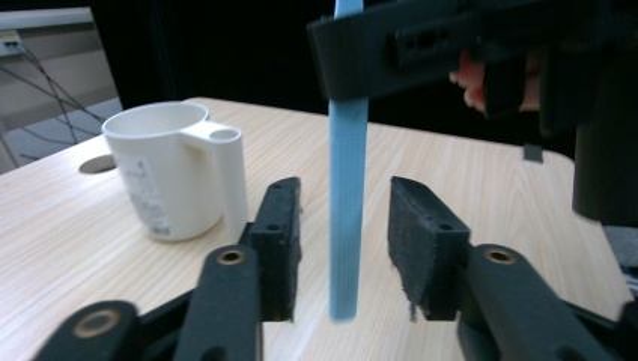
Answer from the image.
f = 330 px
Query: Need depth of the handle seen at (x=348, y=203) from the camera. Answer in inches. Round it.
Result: 5in
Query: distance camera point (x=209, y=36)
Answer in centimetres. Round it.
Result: 109cm
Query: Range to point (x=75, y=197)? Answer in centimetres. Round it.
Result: 33cm
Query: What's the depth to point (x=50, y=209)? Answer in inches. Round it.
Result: 12in
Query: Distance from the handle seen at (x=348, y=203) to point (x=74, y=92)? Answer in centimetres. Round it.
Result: 161cm
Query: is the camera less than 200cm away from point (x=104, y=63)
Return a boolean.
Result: true
